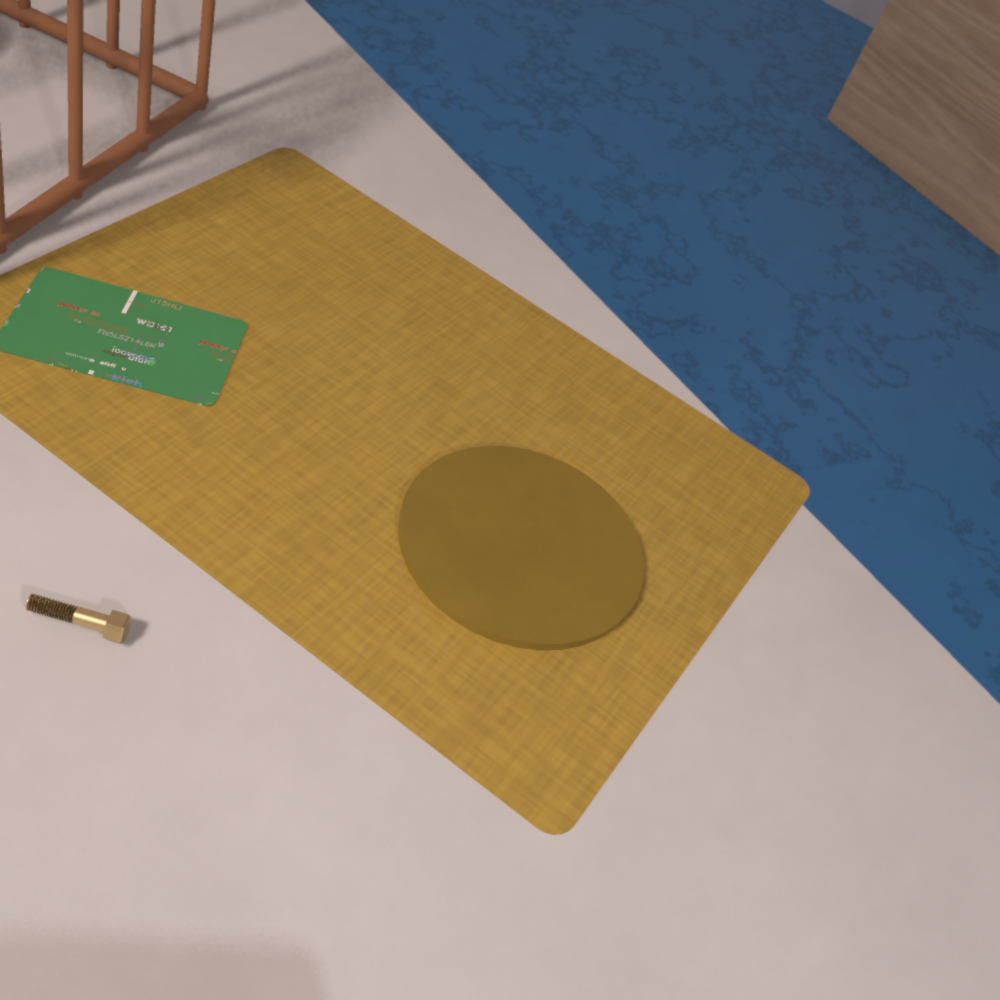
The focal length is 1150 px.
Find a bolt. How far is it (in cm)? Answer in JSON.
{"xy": [83, 617], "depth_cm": 36.2}
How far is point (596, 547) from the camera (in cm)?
44.4
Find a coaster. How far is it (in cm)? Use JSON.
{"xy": [520, 548], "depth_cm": 43.4}
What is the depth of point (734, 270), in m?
2.07
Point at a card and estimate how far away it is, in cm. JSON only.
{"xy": [123, 336], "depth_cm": 45.6}
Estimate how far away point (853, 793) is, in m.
0.41
